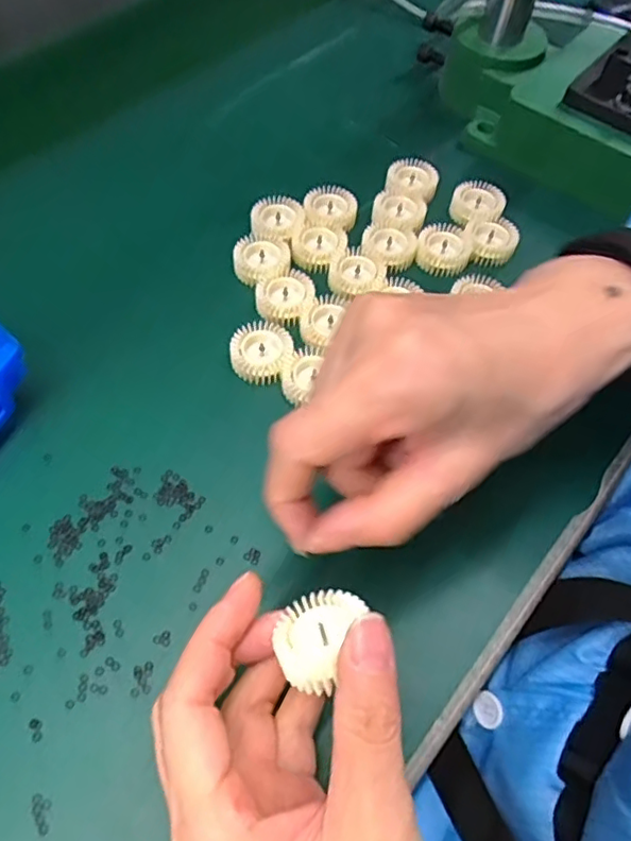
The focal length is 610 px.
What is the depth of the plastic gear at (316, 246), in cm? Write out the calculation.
Opposite edges: (291, 247), (347, 247)
Real span ≈ 3.2 cm
Span in the image = 347 - 291 = 56 px
Distance = focal length × real span / span in the image = 610 × 3.2 / 56 = 34.9 cm
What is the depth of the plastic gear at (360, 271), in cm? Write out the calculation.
Opposite edges: (327, 274), (386, 274)
Real span ≈ 3.3 cm
Span in the image = 386 - 327 = 59 px
Distance = focal length × real span / span in the image = 610 × 3.3 / 59 = 34.1 cm
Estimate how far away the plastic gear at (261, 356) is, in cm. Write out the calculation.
Opposite edges: (229, 351), (294, 351)
Real span ≈ 3.3 cm
Span in the image = 294 - 229 = 65 px
Distance = focal length × real span / span in the image = 610 × 3.3 / 65 = 31.0 cm
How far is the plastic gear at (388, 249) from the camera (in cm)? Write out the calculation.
Opposite edges: (360, 248), (416, 248)
Real span ≈ 3.2 cm
Span in the image = 416 - 360 = 56 px
Distance = focal length × real span / span in the image = 610 × 3.2 / 56 = 34.9 cm
